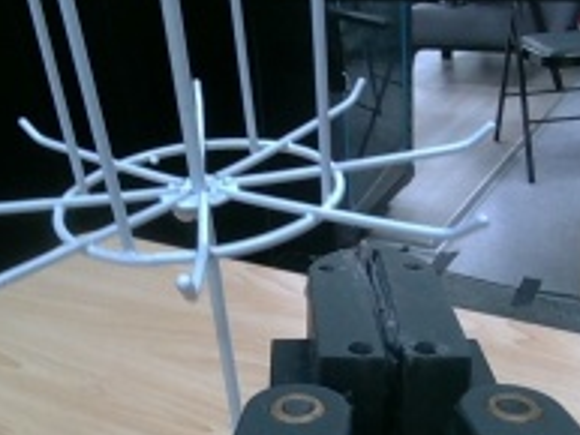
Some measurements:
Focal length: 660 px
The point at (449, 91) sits 325 cm from the camera.
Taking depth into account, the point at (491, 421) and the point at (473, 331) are 42 cm apart.
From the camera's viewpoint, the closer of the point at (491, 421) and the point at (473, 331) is the point at (491, 421).
